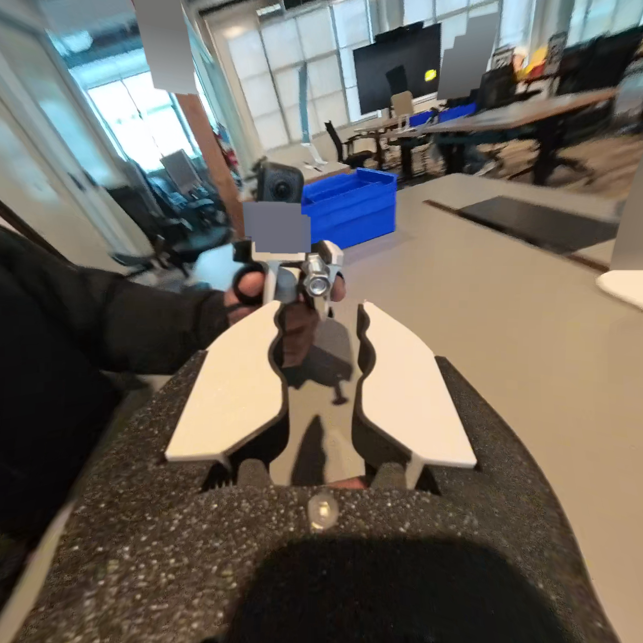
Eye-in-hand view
Q1. I'd like the distance from the camera to the surface at 68,173.
A1. That's 8 ft.

Q2. How far does the surface at 79,95 lie from the point of view of this shot?
A2. About 10 ft from the camera.

Q3. How far apart are the surface at 74,136 and the surface at 79,95 in real space, point to point?
A3. roughly 2 ft

Q4. closer one? the surface at 84,12 / the surface at 192,255
A4. That's the surface at 192,255.

Q5. What's the range from the camera to the surface at 74,136?
A5. Estimated at 9 ft.

Q6. how far is it the surface at 61,97 to the surface at 68,173
A6. Roughly 4 ft.

Q7. What is the true 3D distance from the surface at 11,385 to the surface at 84,12?
A7. Approximately 16 ft.

